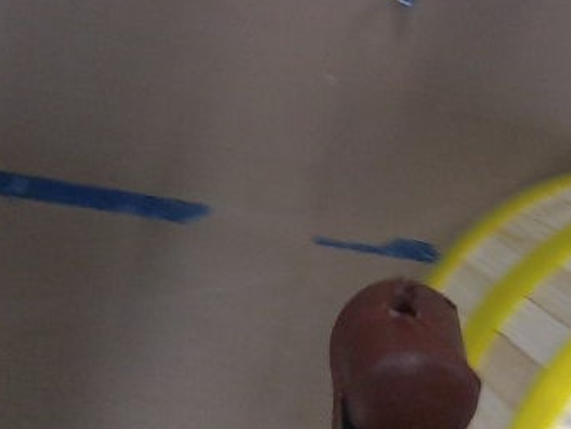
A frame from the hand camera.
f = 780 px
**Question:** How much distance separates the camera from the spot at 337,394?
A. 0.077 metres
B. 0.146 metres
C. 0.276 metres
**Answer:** B

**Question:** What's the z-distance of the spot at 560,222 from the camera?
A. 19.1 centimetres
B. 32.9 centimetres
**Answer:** B

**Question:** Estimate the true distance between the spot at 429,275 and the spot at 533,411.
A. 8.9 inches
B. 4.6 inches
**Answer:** B

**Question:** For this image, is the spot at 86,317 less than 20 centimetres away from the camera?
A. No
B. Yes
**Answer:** A

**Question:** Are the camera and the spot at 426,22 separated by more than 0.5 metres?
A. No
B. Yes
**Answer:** A

